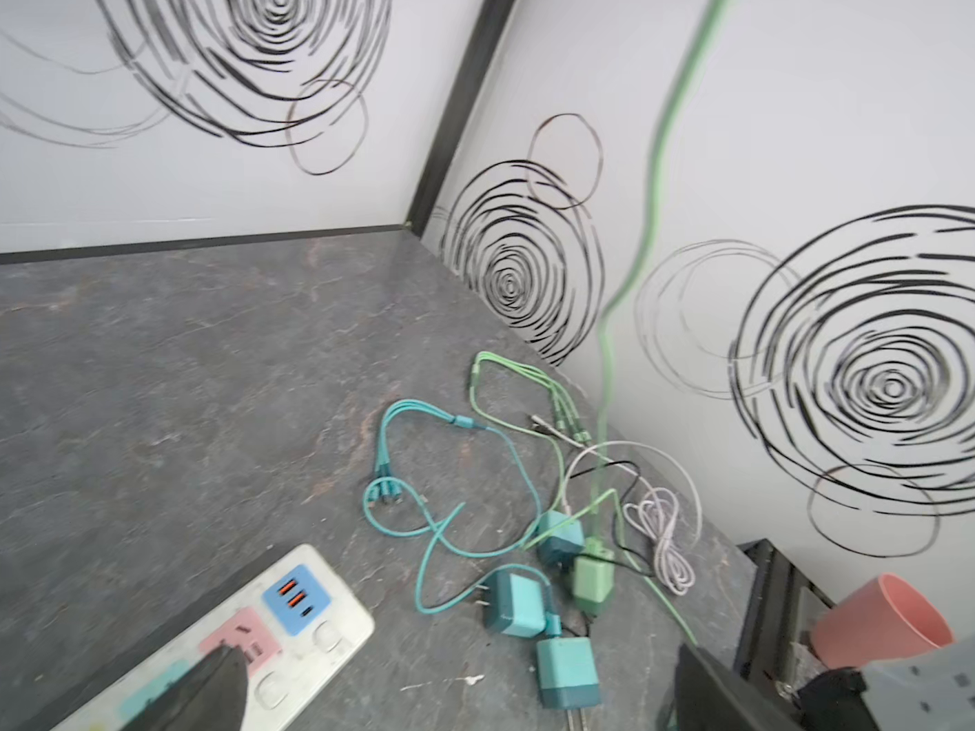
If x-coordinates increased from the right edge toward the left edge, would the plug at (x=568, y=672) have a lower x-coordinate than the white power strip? yes
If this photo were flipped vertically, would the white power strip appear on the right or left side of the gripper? left
